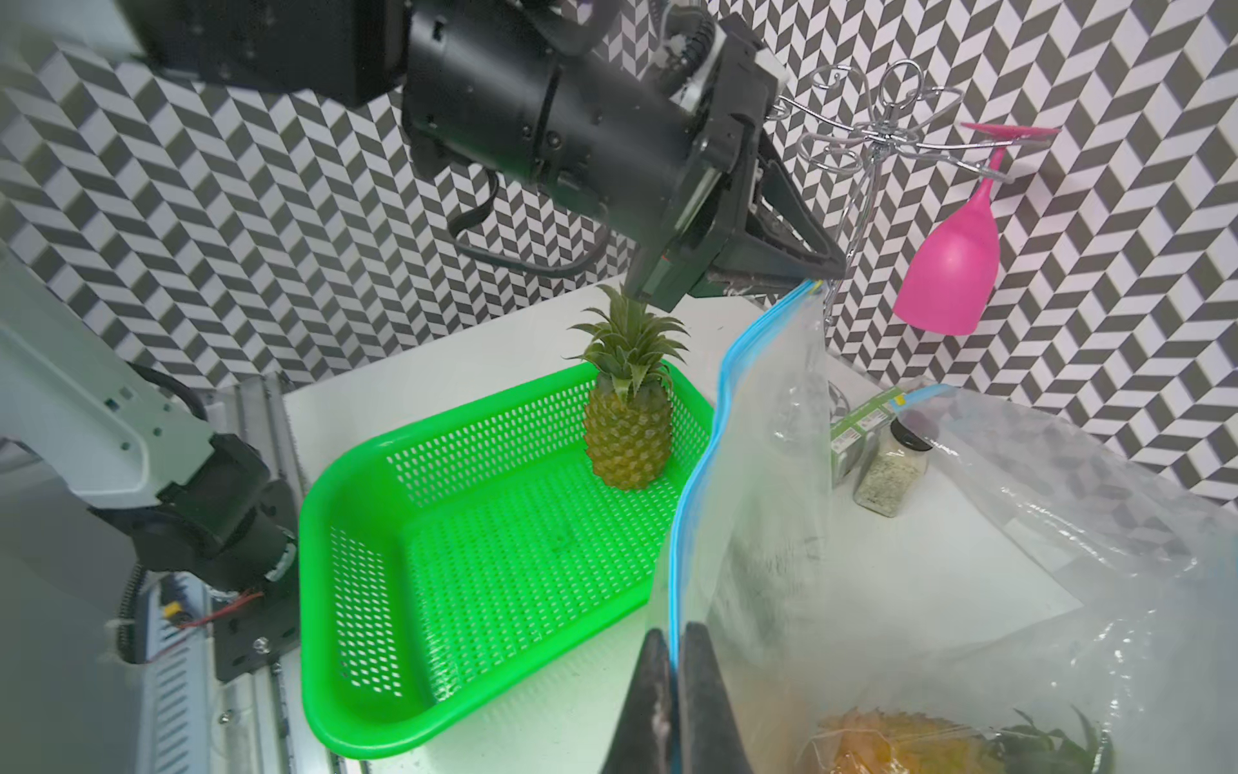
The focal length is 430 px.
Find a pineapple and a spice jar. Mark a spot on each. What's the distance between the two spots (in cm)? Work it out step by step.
Pineapple: pixel (629, 345), depth ≈ 39.8 cm
Spice jar: pixel (896, 466), depth ≈ 43.5 cm
Gap in the image plane ≈ 28.6 cm
Depth gap = 43.5 − 39.8 = 3.7 cm
Straight-line distance = √(gap in the image plane² + depth gap²) = √(28.6² + 3.7²) = 28.8 cm
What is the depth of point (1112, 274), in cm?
42.0
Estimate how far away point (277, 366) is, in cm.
62.1
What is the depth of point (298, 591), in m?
0.402
